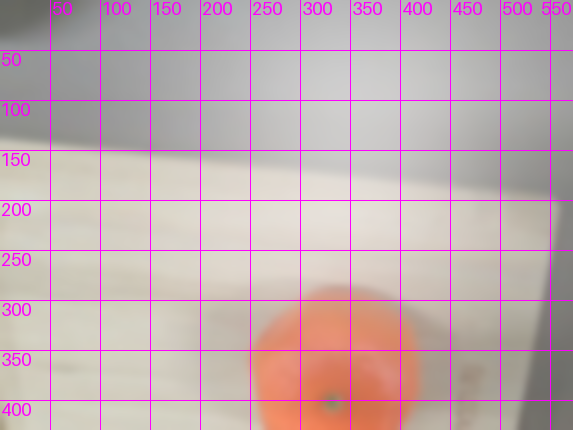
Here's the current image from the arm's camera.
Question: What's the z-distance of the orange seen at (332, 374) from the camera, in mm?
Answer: The orange seen at (332, 374) appears at a camera distance of 303mm.

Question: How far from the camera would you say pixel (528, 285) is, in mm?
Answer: Pixel (528, 285) has a depth from the camera of 344mm.

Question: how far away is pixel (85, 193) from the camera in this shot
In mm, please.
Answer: Looking through the camera, pixel (85, 193) is about 350mm away.

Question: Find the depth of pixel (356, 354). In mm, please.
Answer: Pixel (356, 354) sits 302mm from the camera.

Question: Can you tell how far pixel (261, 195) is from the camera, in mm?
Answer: Looking through the camera, pixel (261, 195) is about 345mm away.

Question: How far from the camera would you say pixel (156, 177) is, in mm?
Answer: Pixel (156, 177) appears at a camera distance of 346mm.

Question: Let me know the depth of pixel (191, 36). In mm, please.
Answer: Pixel (191, 36) is at a depth of 345mm.

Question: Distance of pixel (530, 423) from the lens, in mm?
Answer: Measured from the camera, pixel (530, 423) is 375mm away.

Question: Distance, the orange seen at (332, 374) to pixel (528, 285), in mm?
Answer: A string stretched from the orange seen at (332, 374) to pixel (528, 285) would measure 107mm.

